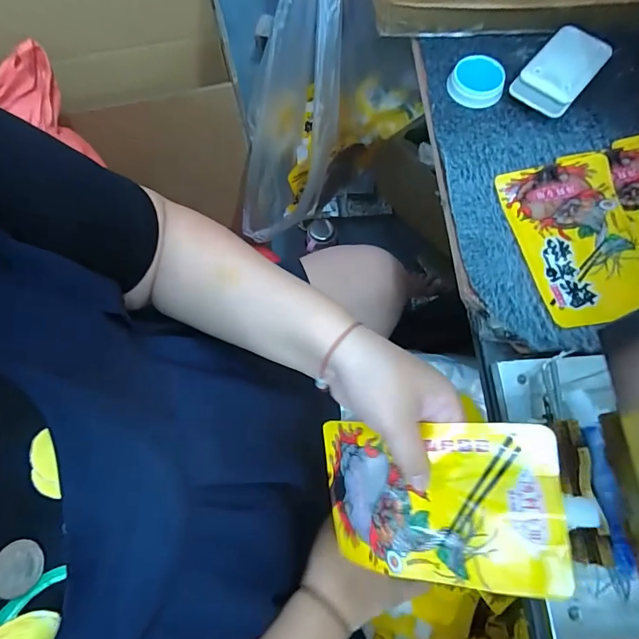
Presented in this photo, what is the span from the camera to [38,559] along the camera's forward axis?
0.209 m

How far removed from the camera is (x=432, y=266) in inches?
40.57

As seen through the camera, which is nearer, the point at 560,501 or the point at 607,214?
the point at 560,501

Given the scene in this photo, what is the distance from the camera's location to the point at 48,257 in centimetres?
24.3

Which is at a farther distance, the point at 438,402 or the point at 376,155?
the point at 376,155

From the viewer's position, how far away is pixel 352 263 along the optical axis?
59.6 cm

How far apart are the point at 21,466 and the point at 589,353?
43.4 centimetres

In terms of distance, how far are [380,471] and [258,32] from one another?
1431 mm

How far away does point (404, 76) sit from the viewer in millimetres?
877

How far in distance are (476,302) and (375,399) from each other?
17.7cm

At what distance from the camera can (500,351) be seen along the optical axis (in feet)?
1.318

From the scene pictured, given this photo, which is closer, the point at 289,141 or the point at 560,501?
the point at 560,501

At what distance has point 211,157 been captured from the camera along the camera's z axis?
74.8cm

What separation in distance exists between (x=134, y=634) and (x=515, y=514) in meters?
0.246

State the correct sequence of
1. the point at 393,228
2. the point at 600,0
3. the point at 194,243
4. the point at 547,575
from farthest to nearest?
the point at 393,228
the point at 600,0
the point at 194,243
the point at 547,575

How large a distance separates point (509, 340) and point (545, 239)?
11.4cm

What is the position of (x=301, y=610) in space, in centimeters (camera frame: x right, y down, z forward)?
(-1.6, 26.1, 37.4)

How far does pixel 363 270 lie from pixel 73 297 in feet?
1.345

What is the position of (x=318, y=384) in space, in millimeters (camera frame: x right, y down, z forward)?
(-1, 52, 337)

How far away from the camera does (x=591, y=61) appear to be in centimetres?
45.2

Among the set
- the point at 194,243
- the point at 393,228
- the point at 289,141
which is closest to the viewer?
the point at 194,243

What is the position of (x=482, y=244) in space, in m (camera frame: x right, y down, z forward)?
(0.164, -0.076, 0.420)

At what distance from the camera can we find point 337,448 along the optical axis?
1.160ft
